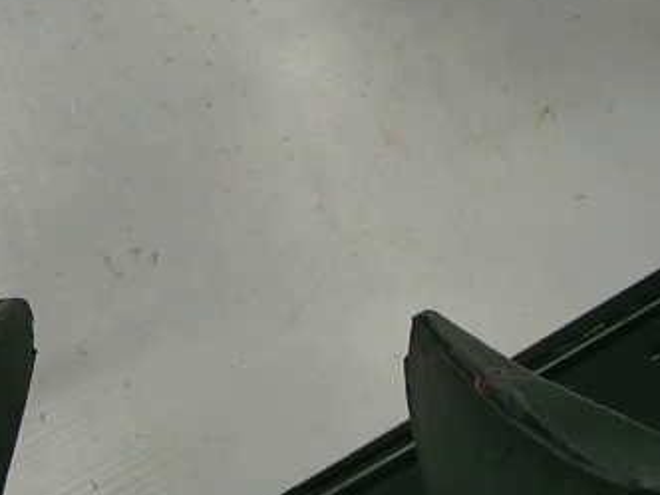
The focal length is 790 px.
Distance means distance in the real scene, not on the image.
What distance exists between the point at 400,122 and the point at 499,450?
29.5 cm

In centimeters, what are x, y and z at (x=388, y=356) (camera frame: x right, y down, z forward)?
(2.6, 5.0, 36.7)

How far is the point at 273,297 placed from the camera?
341 millimetres

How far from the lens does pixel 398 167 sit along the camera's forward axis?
37.8 cm

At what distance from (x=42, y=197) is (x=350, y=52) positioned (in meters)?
0.16

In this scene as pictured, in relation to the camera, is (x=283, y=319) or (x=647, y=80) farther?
(x=647, y=80)

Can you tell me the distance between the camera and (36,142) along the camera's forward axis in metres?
0.30

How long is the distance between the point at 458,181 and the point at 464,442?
0.29 meters

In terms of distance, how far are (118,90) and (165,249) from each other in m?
0.07

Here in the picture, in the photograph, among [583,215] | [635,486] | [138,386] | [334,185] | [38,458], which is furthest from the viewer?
[583,215]

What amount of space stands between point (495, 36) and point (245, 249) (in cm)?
18.1

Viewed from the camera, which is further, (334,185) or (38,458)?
(334,185)

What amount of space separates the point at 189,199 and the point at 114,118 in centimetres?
4.6

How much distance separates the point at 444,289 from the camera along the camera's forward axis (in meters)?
0.39

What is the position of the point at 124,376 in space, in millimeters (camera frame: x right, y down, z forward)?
(-82, 52, 307)

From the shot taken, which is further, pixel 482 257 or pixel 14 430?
pixel 482 257

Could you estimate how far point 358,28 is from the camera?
37.4 centimetres

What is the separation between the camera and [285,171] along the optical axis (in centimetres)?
34.9

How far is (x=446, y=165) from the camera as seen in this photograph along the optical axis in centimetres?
39.1

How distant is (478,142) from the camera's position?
0.40 m

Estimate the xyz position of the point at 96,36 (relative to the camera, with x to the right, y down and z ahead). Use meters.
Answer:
(-0.096, -0.087, 0.312)

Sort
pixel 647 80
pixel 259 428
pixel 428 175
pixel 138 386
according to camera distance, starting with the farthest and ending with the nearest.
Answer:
pixel 647 80
pixel 428 175
pixel 259 428
pixel 138 386

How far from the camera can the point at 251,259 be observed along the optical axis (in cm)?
33.7
